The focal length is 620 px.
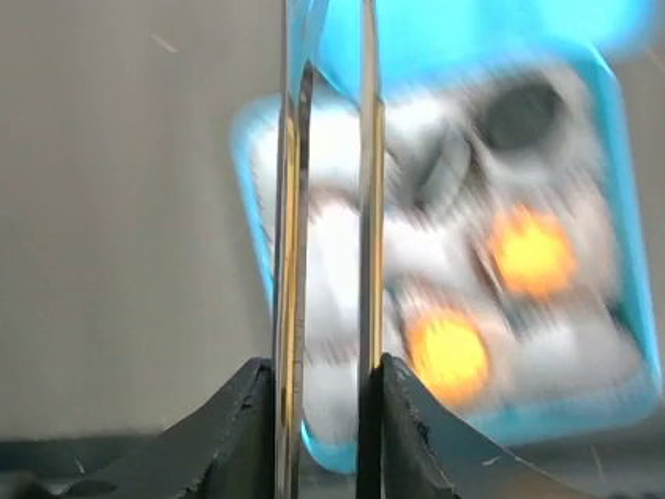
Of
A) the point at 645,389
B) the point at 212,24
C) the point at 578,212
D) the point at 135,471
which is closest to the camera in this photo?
the point at 135,471

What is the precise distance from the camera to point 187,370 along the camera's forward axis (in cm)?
36.6

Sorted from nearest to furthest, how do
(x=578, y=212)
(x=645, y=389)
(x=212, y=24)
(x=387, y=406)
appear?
(x=387, y=406) → (x=645, y=389) → (x=578, y=212) → (x=212, y=24)

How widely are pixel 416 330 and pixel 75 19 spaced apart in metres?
0.264

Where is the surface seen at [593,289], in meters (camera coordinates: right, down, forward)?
(0.141, 0.022, 0.334)

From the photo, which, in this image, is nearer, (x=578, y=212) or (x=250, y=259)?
(x=578, y=212)

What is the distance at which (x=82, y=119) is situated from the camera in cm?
36.2

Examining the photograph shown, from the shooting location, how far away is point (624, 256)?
32.6cm

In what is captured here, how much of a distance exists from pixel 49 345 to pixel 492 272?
0.264 meters

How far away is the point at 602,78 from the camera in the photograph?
0.306 metres

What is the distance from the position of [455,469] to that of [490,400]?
0.892 feet

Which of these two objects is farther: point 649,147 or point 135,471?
point 649,147

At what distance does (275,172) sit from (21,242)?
161 millimetres

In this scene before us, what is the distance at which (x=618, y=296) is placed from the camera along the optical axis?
1.080ft

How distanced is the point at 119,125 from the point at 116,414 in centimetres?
17.3

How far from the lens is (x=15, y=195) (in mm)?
364

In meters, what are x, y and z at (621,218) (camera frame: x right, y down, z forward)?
(0.151, -0.016, 0.326)

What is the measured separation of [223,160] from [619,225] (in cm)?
22.0

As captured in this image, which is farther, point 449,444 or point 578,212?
point 578,212

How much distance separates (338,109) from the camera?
1.114ft

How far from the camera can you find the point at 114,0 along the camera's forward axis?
1.180 ft

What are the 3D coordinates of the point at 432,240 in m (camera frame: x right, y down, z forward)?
(0.054, -0.004, 0.335)

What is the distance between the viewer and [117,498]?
63 mm
